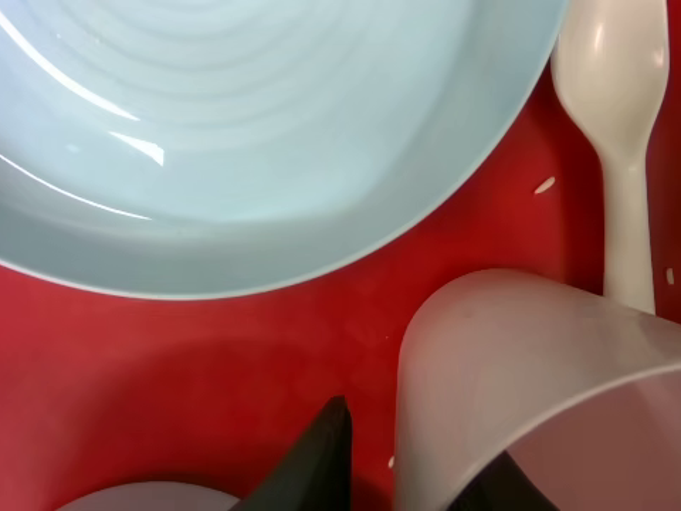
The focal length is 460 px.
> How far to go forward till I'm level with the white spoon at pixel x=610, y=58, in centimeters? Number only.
5.8
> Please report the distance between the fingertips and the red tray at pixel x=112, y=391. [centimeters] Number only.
9.5
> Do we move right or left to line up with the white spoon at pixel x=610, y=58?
right
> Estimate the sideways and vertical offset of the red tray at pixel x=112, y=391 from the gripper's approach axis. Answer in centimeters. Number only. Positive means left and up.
(+8.5, -2.3)
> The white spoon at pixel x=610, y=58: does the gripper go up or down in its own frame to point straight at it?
up
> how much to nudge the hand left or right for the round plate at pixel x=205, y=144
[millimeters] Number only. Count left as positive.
+51
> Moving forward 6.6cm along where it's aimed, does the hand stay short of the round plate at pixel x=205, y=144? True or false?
False.
